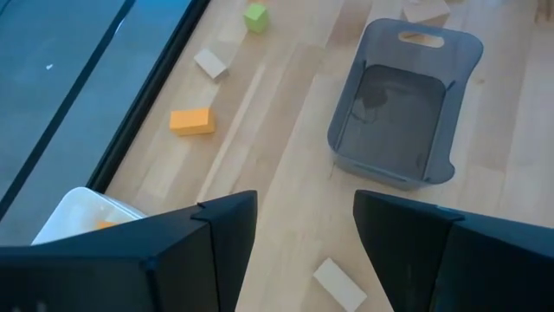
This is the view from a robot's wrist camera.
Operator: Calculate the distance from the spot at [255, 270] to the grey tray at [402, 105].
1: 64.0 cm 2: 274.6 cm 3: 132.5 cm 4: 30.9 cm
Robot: 4
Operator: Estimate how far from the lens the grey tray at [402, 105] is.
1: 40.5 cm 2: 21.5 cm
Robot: 1
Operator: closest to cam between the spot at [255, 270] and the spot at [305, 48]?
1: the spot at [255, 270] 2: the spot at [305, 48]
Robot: 1
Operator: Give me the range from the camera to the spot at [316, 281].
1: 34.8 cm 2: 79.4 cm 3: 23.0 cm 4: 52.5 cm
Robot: 1
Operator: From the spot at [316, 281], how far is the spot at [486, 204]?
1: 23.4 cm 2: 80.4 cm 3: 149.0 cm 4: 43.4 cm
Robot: 1
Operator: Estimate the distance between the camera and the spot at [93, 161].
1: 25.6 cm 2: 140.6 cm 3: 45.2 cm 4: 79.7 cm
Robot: 2
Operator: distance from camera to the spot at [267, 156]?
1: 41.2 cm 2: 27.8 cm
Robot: 1
